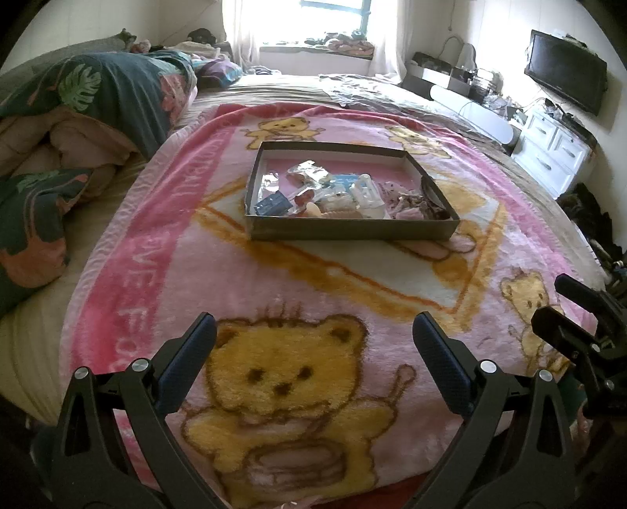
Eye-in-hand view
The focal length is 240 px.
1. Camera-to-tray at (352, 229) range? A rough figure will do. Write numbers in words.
two hundred ninety-five millimetres
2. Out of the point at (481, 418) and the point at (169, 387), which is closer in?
the point at (481, 418)
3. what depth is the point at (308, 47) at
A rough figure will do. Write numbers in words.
two thousand sixteen millimetres
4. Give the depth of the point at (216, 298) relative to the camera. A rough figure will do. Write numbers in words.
two hundred thirty-three millimetres
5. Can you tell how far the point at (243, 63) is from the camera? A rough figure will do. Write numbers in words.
one thousand nine hundred four millimetres
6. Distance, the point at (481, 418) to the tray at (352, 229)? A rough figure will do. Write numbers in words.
two hundred sixty-three millimetres
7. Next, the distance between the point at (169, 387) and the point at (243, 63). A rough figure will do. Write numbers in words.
two thousand eight hundred seven millimetres
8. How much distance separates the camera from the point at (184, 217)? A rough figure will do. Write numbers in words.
three hundred twenty-three millimetres
